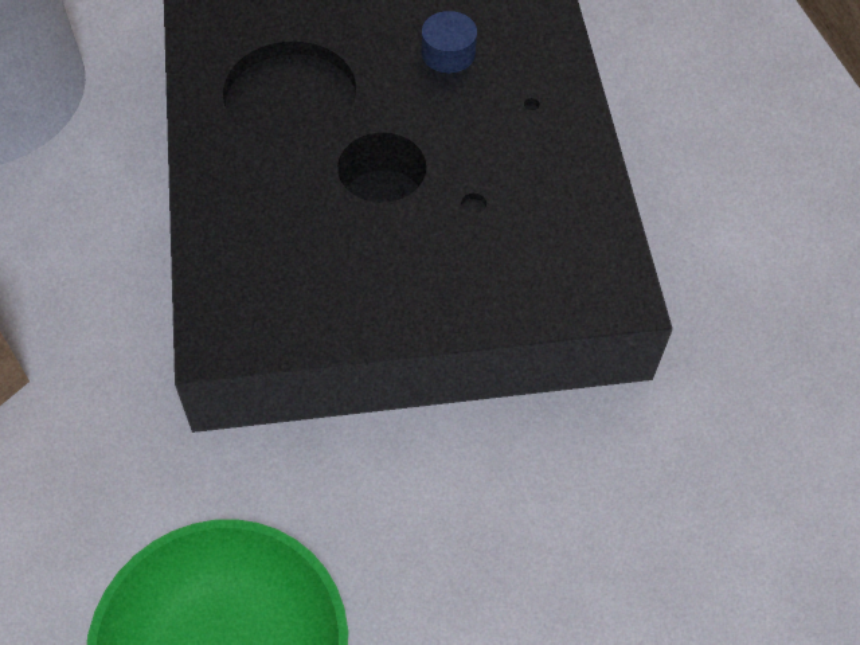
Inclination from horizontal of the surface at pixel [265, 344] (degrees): 0°
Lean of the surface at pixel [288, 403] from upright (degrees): 0°
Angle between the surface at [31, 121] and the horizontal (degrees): 90°
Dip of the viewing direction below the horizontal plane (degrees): 59°
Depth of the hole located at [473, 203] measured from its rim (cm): 0.3 cm
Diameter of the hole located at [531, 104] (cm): 0.6 cm
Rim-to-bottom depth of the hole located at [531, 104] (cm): 0.3 cm
